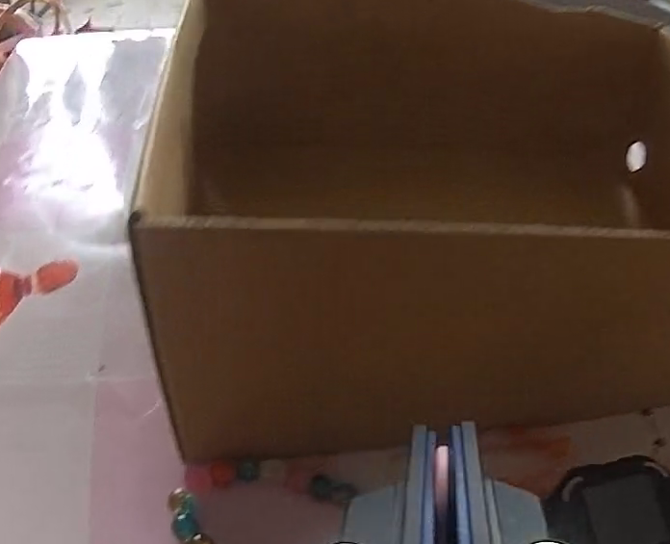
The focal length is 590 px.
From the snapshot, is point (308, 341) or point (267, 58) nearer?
point (308, 341)

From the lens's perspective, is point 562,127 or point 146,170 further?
point 562,127

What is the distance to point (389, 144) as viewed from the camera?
366 millimetres

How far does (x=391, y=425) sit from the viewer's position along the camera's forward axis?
20.2cm

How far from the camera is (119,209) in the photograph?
307mm

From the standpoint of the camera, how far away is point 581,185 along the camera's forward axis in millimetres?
372

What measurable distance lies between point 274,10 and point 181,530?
0.25 m

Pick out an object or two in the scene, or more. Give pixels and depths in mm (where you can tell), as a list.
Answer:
- open cardboard box (481, 311): 162 mm
- black watch (611, 508)

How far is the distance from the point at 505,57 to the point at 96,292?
261 millimetres

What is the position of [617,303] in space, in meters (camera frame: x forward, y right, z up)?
(0.170, 0.087, -0.009)

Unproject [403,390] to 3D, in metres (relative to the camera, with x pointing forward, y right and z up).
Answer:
(0.187, 0.022, -0.038)

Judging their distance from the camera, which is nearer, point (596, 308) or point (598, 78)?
point (596, 308)

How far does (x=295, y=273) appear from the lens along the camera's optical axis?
5.60 inches

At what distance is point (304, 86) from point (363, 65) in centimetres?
3.5

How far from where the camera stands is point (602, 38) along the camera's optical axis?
0.33 meters

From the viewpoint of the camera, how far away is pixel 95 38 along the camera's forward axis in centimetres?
47.2

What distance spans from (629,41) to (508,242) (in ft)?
0.90

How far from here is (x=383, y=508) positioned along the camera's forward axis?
0.09m
